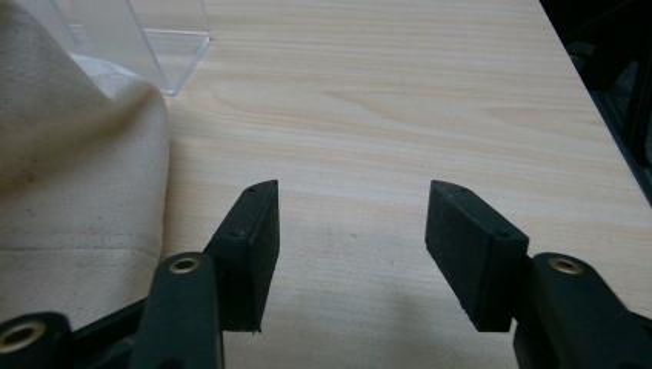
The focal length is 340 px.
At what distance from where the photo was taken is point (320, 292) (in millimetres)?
123

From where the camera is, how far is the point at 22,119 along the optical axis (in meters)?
0.09

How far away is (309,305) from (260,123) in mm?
99

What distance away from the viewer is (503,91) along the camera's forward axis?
0.19 metres

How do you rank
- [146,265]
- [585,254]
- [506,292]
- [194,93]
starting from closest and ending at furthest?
[506,292]
[146,265]
[585,254]
[194,93]

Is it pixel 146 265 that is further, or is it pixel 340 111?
pixel 340 111

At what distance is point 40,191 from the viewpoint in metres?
0.10

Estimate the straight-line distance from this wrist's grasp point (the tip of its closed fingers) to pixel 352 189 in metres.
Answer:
0.04

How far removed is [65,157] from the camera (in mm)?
103

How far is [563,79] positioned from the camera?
0.20 m

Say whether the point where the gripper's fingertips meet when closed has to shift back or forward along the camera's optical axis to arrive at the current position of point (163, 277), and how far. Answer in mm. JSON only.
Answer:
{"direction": "back", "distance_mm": 55}

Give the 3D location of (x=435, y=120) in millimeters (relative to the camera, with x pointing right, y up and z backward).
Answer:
(58, 33, -176)

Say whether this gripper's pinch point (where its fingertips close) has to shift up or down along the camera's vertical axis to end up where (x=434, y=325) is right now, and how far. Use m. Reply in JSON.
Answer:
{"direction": "down", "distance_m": 0.042}

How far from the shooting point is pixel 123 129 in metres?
0.12

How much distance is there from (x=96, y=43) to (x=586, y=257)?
0.803 feet

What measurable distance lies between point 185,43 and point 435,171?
18.5cm

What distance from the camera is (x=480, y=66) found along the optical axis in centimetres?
20.4

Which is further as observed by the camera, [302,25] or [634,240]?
[302,25]

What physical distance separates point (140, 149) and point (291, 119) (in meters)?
0.08

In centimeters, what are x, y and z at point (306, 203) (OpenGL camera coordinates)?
(-0.8, -0.9, -14.7)

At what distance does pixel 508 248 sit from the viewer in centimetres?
6.6

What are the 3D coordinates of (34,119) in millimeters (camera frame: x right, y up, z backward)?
(-79, 18, -90)

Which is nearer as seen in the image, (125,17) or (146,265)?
(146,265)

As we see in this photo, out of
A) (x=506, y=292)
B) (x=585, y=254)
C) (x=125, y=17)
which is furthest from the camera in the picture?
(x=125, y=17)

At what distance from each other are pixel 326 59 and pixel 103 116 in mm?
137

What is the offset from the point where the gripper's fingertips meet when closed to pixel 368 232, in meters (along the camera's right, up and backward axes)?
(0.009, -0.013, -0.025)

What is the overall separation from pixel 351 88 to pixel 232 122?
0.07m
